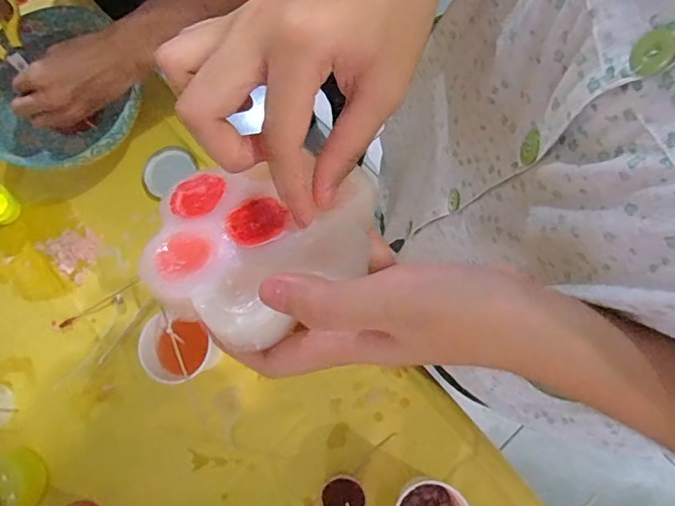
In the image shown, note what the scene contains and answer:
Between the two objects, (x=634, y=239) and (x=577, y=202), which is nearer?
(x=634, y=239)

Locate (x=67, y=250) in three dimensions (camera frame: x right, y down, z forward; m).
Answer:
(-0.343, -0.003, 0.643)

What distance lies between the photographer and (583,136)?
0.723 feet

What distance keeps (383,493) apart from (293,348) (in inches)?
15.55

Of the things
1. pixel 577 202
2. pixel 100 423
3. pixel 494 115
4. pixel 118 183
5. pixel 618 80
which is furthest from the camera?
pixel 118 183

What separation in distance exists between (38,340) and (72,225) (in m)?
0.148

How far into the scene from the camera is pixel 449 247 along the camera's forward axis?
0.368 metres

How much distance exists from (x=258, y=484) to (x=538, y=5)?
1.756 ft

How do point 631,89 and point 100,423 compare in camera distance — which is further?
point 100,423

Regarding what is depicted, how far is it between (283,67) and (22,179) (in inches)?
25.07

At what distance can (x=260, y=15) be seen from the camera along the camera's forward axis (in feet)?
0.632

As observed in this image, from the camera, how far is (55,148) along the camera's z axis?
0.636 m

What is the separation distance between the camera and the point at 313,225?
0.240 m

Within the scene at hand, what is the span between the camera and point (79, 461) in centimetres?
57.7

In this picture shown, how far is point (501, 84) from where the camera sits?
26.2 centimetres

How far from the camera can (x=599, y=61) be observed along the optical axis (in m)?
0.195

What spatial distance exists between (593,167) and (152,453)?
1.805ft

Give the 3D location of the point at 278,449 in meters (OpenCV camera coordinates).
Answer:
(-0.067, 0.222, 0.578)

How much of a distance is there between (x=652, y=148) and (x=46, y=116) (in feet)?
1.832

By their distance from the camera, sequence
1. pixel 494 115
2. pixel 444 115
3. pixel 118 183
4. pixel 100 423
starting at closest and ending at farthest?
1. pixel 494 115
2. pixel 444 115
3. pixel 100 423
4. pixel 118 183

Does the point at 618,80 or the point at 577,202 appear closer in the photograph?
the point at 618,80

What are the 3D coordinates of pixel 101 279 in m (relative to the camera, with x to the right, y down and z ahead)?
(-0.293, 0.033, 0.630)

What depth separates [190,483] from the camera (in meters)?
0.569
